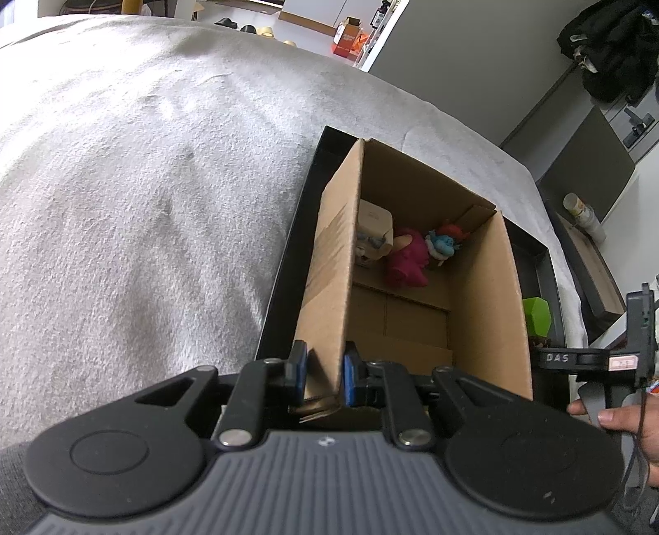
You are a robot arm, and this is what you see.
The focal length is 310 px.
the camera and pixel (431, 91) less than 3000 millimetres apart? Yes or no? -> Yes.
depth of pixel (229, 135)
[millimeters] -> About 314 millimetres.
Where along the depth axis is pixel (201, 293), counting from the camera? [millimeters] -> About 218 millimetres.
